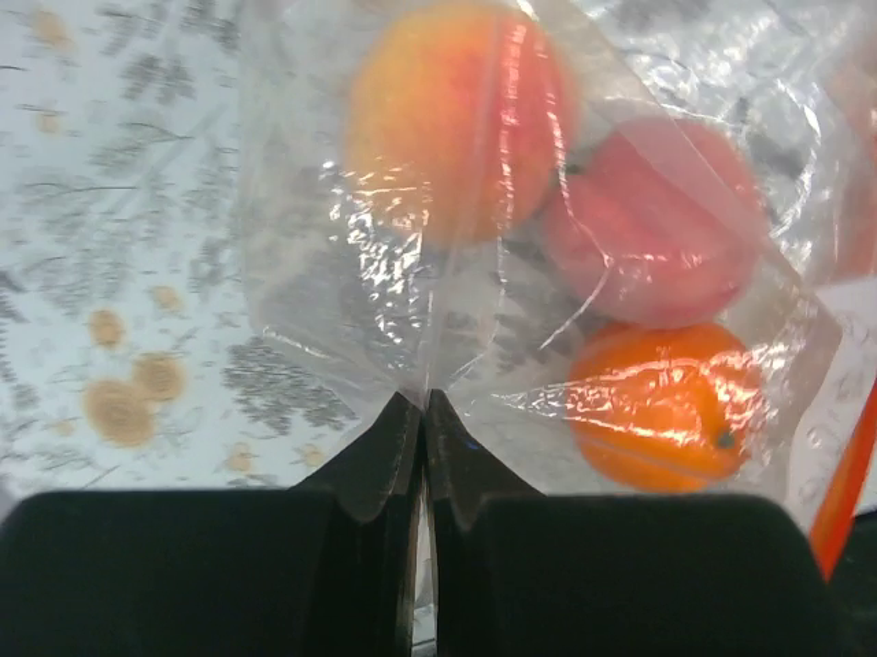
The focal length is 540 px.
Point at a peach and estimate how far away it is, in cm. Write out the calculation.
Location: (640, 252)
Endpoints: (589, 300), (737, 152)
Span in the image = √((737 − 589)² + (300 − 152)²) = 209 px
Real span ≈ 8.4 cm
Distance = focal length × real span / span in the image = 540 × 8.4 / 209 = 21.7 cm
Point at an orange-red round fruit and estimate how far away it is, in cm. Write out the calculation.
Location: (463, 115)
Endpoints: (357, 77), (558, 164)
Span in the image = √((558 − 357)² + (164 − 77)²) = 219 px
Real span ≈ 9.3 cm
Distance = focal length × real span / span in the image = 540 × 9.3 / 219 = 22.9 cm
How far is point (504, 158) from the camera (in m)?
0.225
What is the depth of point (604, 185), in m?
0.224
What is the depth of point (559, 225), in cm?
23.3
